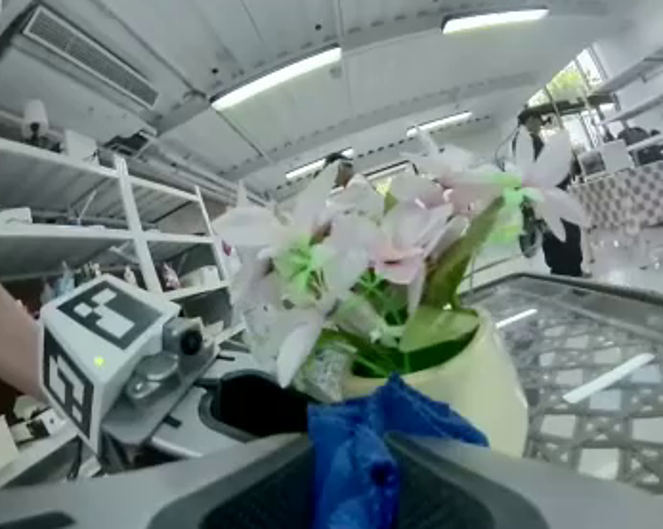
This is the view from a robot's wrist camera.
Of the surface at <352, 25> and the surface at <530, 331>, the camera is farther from the surface at <352, 25>.
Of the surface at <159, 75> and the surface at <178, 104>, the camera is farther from the surface at <178, 104>.
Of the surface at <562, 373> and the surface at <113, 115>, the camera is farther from the surface at <113, 115>.
